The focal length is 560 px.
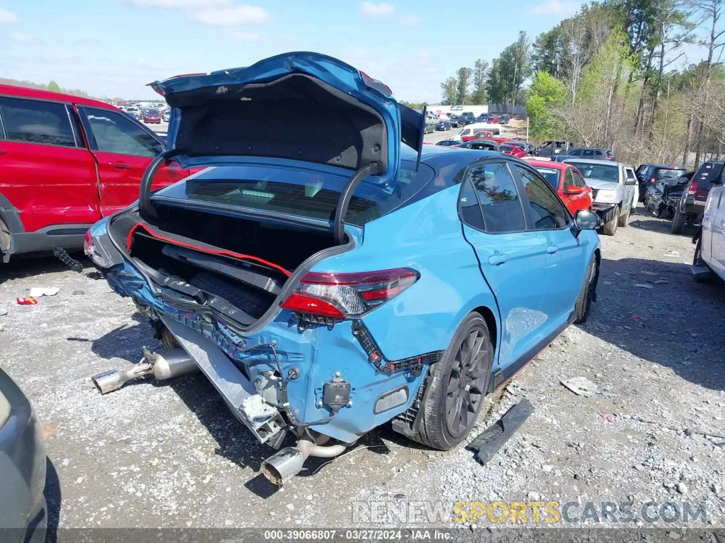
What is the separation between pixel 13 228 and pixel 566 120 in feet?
142

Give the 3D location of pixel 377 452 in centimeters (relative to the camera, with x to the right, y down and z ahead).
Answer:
(9, 107, 330)

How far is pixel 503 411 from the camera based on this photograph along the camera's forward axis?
153 inches

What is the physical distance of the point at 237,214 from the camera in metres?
3.05

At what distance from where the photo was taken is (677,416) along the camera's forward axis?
12.9ft

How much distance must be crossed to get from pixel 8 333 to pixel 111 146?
291cm

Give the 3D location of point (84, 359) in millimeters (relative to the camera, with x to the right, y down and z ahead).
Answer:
(-2210, 702, 4445)

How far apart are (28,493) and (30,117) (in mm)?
5646

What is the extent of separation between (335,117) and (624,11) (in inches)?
2429

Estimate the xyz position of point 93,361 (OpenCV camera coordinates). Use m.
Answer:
(-2.13, 0.71, 4.41)

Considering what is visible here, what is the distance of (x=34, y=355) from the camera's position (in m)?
4.52

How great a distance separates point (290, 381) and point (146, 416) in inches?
65.7

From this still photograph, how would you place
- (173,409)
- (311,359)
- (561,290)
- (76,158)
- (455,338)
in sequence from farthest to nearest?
(76,158) > (561,290) > (173,409) > (455,338) > (311,359)

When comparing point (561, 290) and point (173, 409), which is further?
point (561, 290)

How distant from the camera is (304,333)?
2.44 meters

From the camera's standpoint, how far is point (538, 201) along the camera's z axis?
4336 mm

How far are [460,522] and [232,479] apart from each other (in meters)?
1.23

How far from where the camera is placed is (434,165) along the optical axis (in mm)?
3299

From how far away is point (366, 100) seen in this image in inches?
105

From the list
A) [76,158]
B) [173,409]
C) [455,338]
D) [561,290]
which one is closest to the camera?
[455,338]

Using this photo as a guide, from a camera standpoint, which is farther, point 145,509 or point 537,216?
point 537,216

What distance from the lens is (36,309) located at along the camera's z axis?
5.62 metres

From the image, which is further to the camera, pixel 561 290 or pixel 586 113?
pixel 586 113
